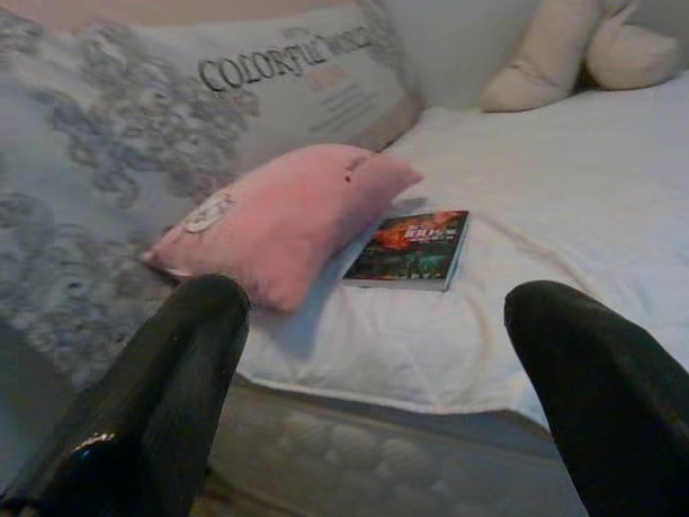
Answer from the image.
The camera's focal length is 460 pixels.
### From where this photo was taken, how far away is the grey patterned pillow near (84, 183) (millimeters)? Roughly is fine.
622 mm.

### From where this photo was taken, how far away is the book near (409, 248) (millimeters)? Roughly is fine.
662 mm.

### From where this photo was taken, how far away is the point at (179, 304) (millimeters)? Roughly is fine.
84 mm.

